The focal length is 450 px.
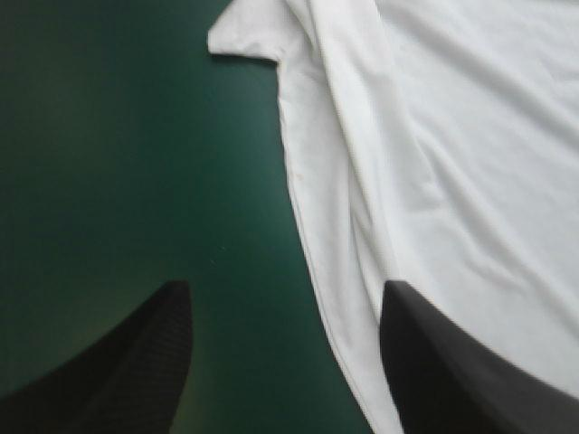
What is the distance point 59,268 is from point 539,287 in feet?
1.177

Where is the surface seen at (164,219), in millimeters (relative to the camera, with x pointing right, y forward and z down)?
(-95, 351, 19)

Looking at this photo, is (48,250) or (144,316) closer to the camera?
(144,316)

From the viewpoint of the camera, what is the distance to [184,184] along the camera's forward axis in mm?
355

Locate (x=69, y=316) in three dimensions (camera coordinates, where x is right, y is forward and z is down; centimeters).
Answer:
(-16.5, 34.4, 9.3)

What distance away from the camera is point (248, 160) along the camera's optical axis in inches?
13.98

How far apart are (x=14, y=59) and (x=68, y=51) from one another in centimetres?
4.7

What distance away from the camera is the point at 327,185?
0.330 metres

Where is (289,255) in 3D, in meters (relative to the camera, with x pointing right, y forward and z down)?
(0.002, 0.341, 0.046)

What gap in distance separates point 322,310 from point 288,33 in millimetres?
217

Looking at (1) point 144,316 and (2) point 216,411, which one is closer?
(1) point 144,316

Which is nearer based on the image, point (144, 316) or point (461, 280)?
point (144, 316)

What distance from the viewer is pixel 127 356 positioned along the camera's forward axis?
80mm

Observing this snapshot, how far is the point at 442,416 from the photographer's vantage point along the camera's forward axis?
7.9cm

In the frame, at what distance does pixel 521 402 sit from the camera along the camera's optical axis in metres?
0.066

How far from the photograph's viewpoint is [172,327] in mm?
100

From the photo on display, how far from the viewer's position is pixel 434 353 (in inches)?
3.29

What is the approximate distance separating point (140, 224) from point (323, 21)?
0.718ft

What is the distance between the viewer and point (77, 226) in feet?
1.164

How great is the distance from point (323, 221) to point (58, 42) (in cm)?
27.1

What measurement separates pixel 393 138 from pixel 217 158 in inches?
5.47
